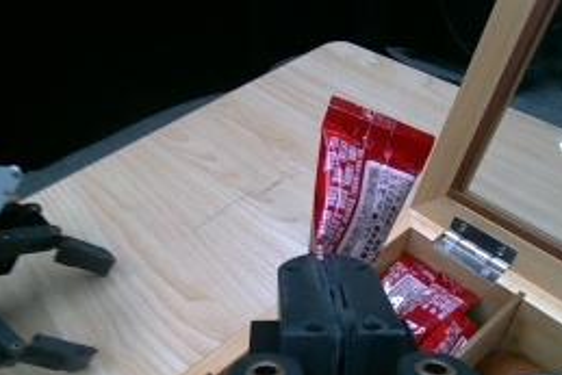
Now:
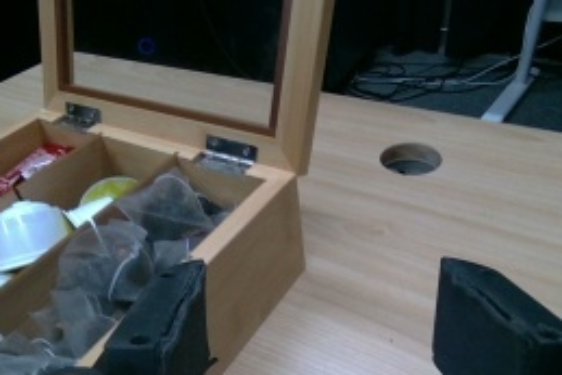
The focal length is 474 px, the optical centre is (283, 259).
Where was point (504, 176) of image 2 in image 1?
out of view
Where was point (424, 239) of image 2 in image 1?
out of view
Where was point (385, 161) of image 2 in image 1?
out of view
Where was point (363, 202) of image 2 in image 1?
out of view
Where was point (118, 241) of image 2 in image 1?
out of view
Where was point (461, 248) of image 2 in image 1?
out of view
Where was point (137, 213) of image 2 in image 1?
out of view
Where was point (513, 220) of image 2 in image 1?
out of view
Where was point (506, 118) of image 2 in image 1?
out of view
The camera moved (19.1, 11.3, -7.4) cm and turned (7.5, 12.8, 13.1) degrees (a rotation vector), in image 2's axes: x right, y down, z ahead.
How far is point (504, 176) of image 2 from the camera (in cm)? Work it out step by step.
Same point in image 1: out of view, so can't triangulate
Depth ~ 35.9 cm
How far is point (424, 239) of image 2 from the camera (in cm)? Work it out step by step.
Same point in image 1: out of view, so can't triangulate
Depth ~ 31.9 cm
